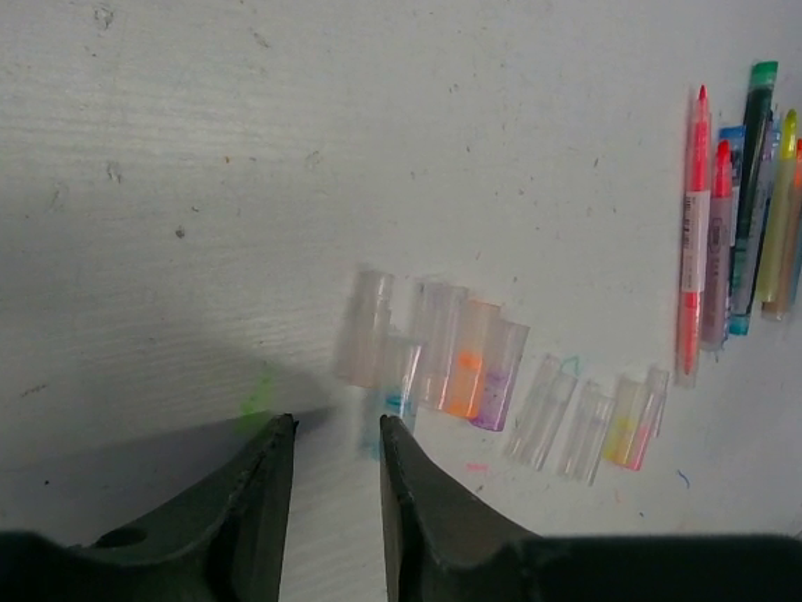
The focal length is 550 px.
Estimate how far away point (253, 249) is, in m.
0.136
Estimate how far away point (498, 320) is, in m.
0.191
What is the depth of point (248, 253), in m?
0.136
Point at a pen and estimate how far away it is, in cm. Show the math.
Position in the image: (697, 200)
Opposite edges: (686, 386), (703, 86)
Span in the image = sqrt((703 - 686)^2 + (386 - 86)^2) = 300 px
Actual span ≈ 14.9 cm
Depth = focal length * actual span / span in the image = 550 * 14.9 / 300 = 27.3 cm
